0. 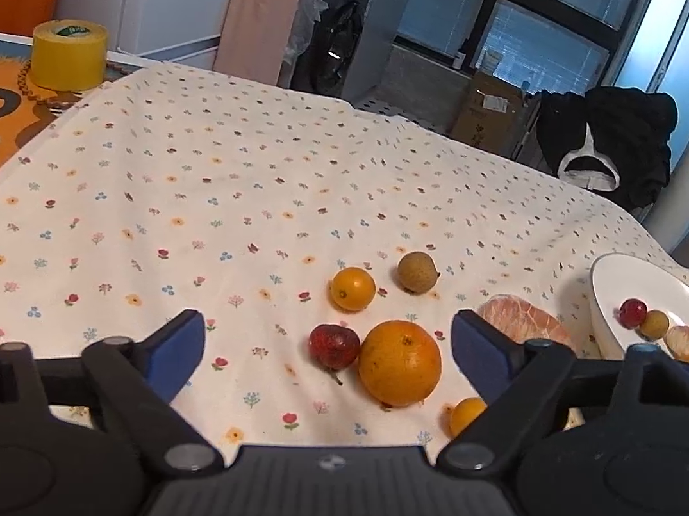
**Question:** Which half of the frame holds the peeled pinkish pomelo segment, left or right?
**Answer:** right

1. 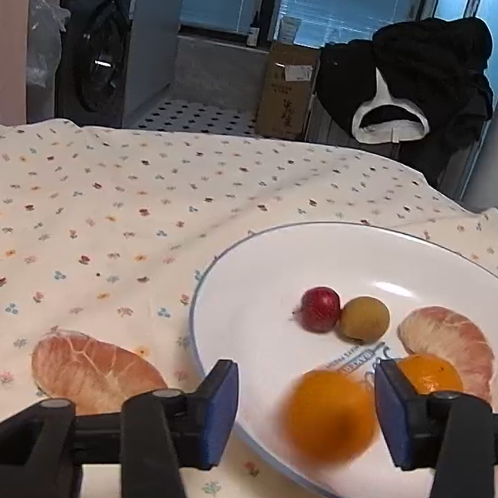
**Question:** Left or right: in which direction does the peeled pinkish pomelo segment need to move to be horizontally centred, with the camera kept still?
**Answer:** left

